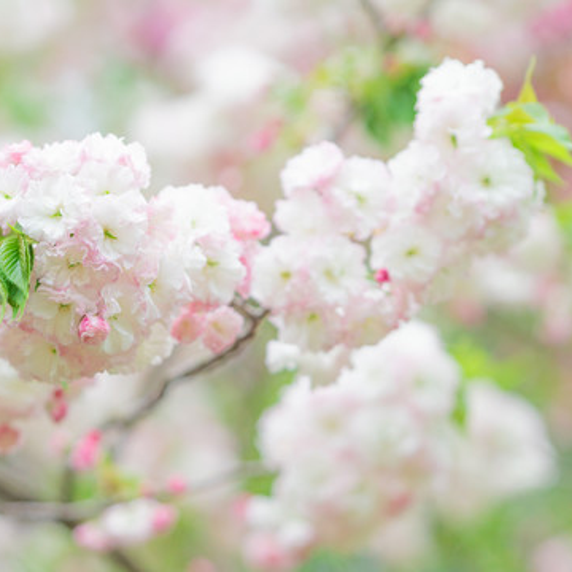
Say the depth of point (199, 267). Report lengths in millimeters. 793 millimeters
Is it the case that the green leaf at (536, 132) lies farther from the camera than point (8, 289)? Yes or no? yes
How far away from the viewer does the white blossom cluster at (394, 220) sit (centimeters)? 85.0 centimeters
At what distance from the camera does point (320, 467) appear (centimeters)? 113.8 centimeters
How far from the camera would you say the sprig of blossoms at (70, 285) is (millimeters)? 747 millimeters
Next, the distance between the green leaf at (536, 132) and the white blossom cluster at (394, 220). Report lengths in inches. 3.9 inches
